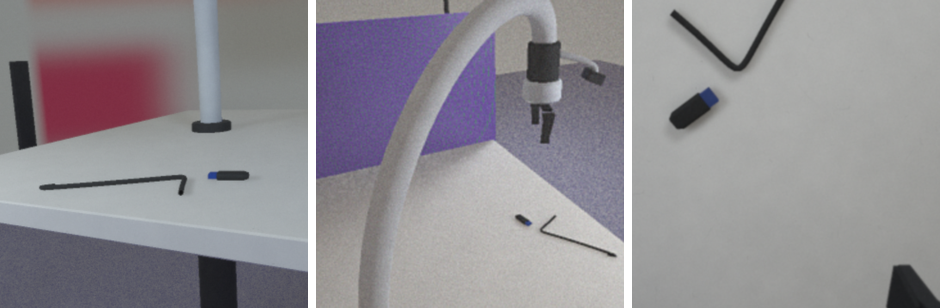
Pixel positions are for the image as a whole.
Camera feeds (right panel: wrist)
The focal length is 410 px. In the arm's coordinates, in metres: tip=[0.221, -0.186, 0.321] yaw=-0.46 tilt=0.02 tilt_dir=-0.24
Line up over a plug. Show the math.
Plug: at (693, 108)
Going straight down, the gripper lands at: (728, 84)
Offset right in the picture ≈ -0.034 m
Offset up in the picture ≈ -0.022 m
Picture right, in the arm's axes = (cos(yaw), sin(yaw)) = (cos(-0.46), sin(-0.46)) = (0.896, -0.444)
Picture up, in the arm's axes = (-sin(yaw), cos(yaw)) = (0.444, 0.896)
Move = offset right · picture right + offset up · picture up = -0.034 · (0.896, -0.444) + (-0.022) · (0.444, 0.896) = (-0.040, -0.005) m
Target = tip + move = (0.221, -0.186) + (-0.040, -0.005) = (0.181, -0.191) m
Distance to move = √((-0.040)² + (-0.005)²) = 0.040 m
Lined up before moving (within 0.02 m)? 0.040 ≥ 0.02, so no
